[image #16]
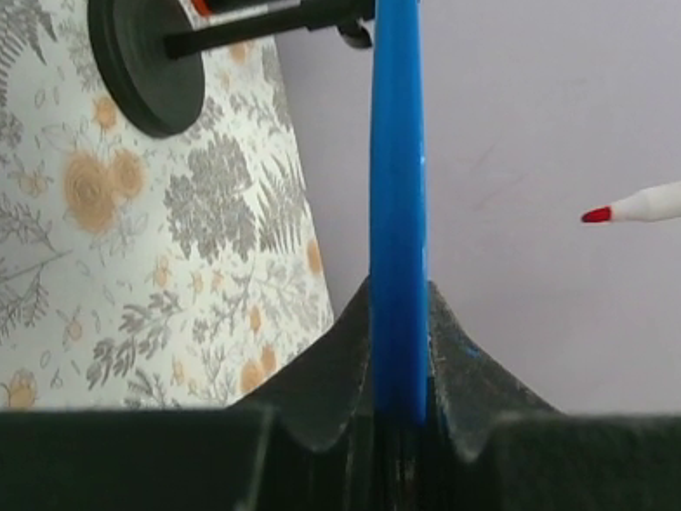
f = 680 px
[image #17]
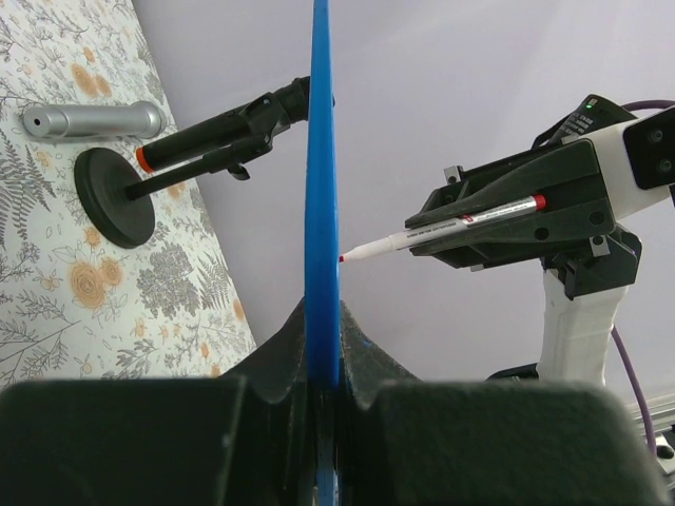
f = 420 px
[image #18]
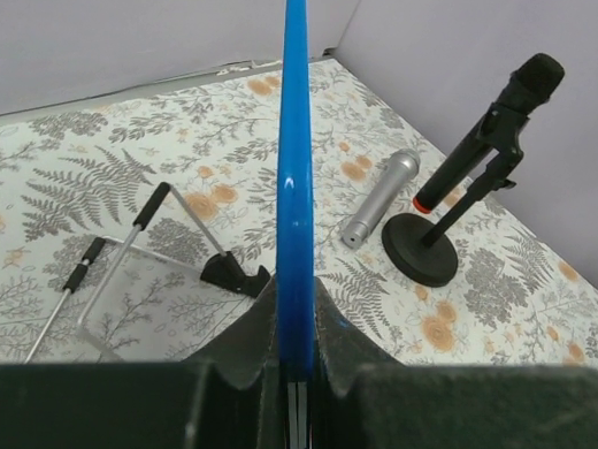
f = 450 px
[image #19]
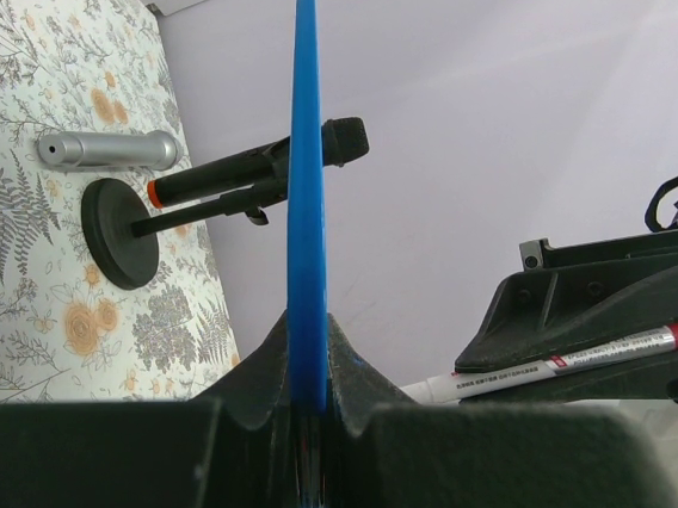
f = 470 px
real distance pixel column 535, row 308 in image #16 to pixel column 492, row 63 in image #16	281 millimetres.
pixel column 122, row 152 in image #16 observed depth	427 millimetres.
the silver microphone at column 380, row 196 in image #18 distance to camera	606 millimetres.
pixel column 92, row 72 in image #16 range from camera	409 millimetres.
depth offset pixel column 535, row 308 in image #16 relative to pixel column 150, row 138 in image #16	308 millimetres.
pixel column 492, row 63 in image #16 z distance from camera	719 millimetres.
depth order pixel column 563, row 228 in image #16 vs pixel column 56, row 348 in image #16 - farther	Pixel column 563, row 228 in image #16.
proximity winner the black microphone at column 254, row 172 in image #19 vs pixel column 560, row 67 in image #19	The black microphone at column 254, row 172 in image #19.
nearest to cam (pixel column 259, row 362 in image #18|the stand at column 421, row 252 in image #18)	Pixel column 259, row 362 in image #18.
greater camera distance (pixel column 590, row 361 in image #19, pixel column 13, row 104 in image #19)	Pixel column 13, row 104 in image #19.
